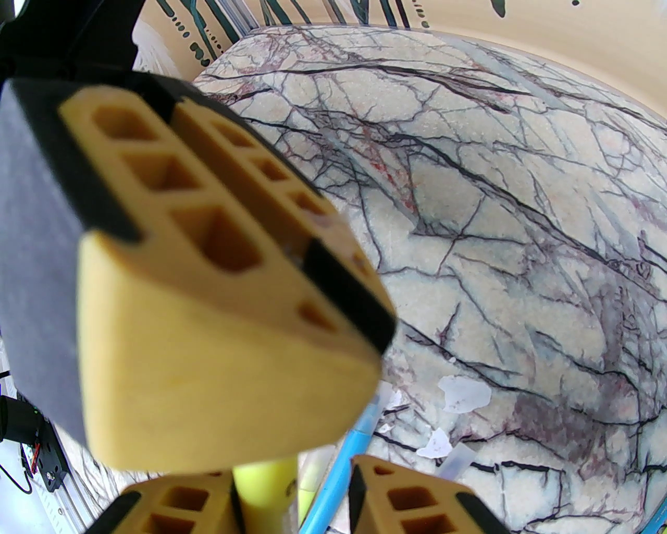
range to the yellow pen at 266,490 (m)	0.062
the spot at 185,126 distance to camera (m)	0.063
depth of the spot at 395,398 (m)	0.207
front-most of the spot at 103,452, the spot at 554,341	spot at 103,452
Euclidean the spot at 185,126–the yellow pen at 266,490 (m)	0.076
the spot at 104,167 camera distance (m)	0.032
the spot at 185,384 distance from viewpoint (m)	0.032
